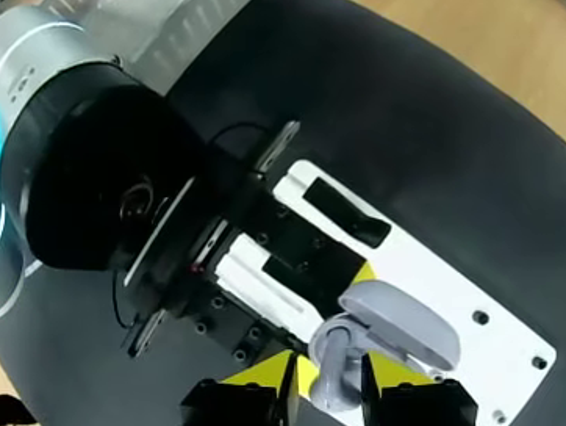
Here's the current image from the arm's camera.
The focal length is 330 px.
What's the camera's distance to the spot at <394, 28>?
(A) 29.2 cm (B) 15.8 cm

A

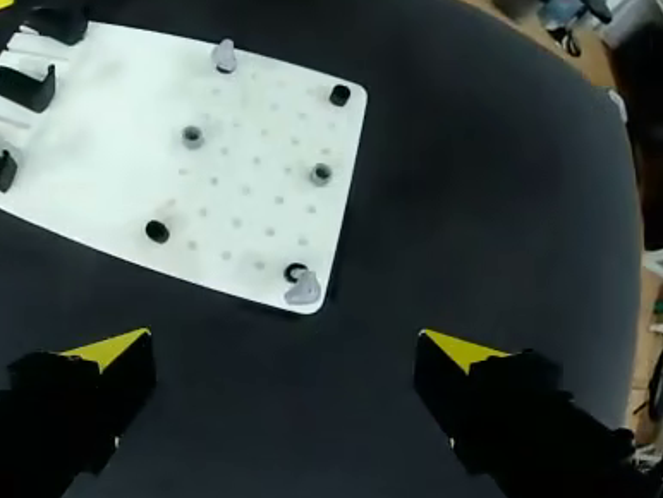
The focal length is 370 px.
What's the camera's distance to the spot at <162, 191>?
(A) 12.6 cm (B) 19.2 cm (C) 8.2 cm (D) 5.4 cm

B

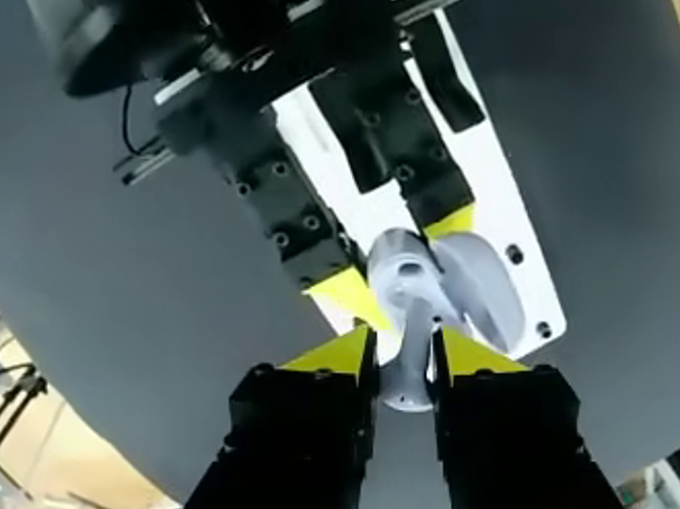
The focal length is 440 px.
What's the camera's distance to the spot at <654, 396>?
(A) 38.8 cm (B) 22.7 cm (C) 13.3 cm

A

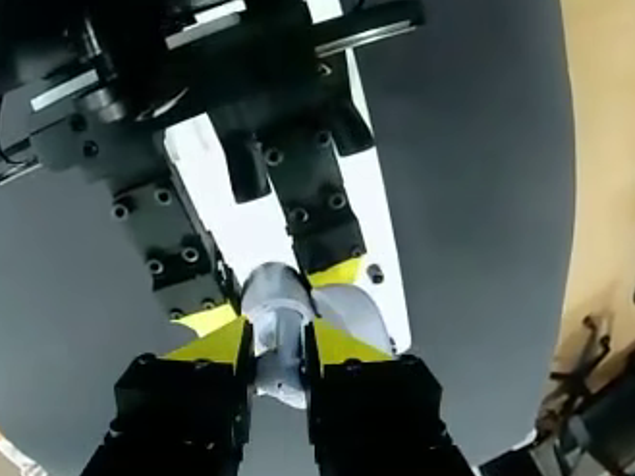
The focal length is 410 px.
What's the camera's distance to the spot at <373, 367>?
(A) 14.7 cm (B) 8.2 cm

B

